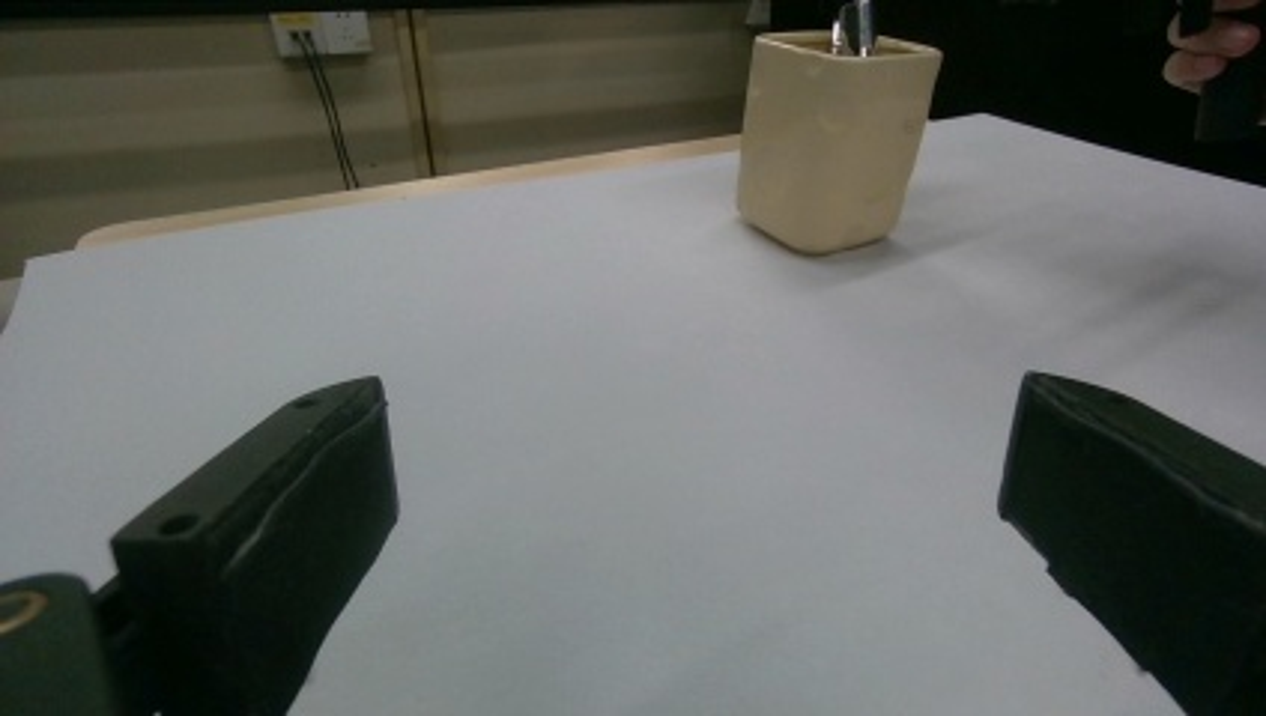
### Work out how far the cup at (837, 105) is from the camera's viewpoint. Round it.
Around 32 centimetres.

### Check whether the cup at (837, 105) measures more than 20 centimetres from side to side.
no

